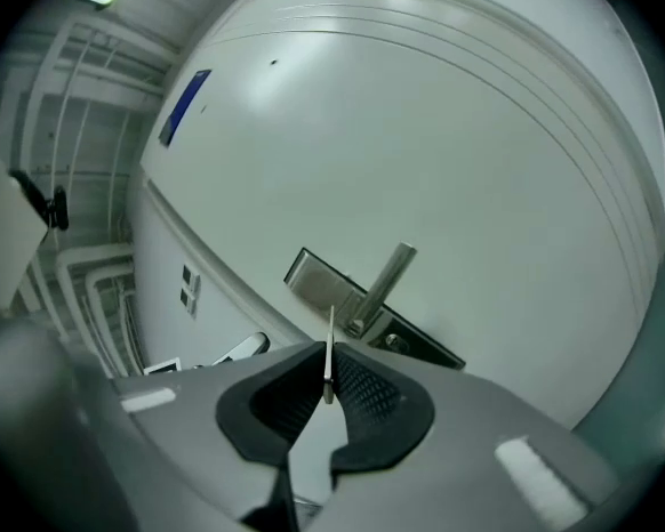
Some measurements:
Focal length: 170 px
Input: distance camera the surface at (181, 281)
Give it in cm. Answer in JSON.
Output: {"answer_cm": 49.5}
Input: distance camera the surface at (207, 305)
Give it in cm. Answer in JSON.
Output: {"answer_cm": 46.4}
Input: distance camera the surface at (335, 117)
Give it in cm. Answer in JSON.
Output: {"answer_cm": 20.8}
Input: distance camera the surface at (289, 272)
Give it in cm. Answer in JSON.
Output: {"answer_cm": 26.3}
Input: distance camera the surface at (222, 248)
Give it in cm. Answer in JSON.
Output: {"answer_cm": 30.4}
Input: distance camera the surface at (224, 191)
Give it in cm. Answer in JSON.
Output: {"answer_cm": 28.3}
